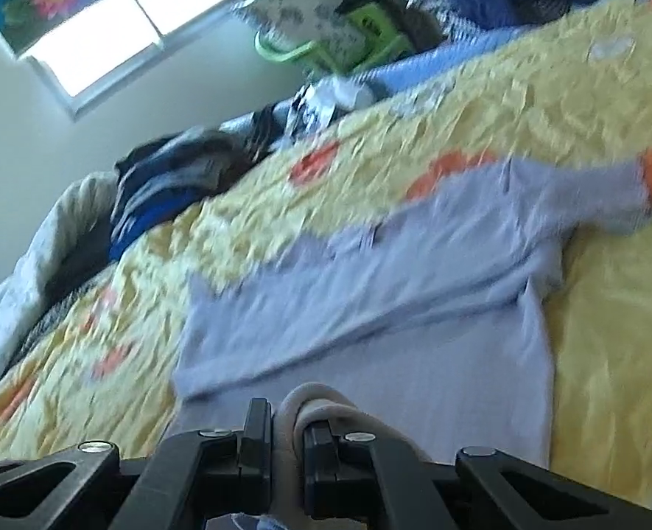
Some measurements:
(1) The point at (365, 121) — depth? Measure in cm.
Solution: about 80.8 centimetres
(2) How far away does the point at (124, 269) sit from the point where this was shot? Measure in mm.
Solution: about 821 millimetres
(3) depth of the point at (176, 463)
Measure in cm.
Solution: about 8.2 centimetres
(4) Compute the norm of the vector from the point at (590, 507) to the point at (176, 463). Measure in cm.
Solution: about 6.5 centimetres
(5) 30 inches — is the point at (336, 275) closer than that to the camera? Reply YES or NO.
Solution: YES
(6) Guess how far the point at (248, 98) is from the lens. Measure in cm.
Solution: about 251.9 centimetres
